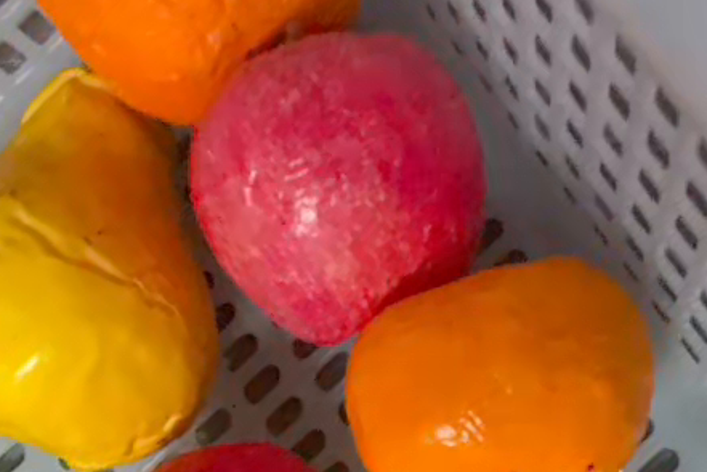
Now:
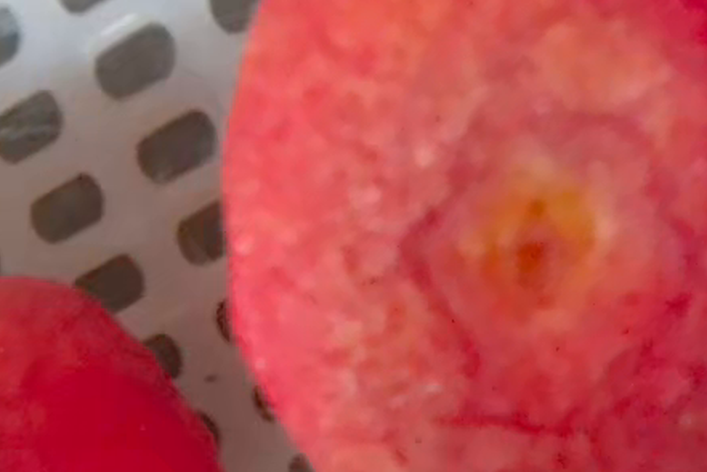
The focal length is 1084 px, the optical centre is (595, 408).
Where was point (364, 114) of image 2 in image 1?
out of view
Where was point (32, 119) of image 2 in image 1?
out of view
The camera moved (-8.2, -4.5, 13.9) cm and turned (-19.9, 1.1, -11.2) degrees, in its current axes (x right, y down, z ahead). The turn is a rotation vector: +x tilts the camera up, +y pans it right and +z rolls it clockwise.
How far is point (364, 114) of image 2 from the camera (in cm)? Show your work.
In image 1: out of view, so can't triangulate
Depth ≈ 6.8 cm
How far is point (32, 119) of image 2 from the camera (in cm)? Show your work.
In image 1: out of view, so can't triangulate
Depth ≈ 12.4 cm
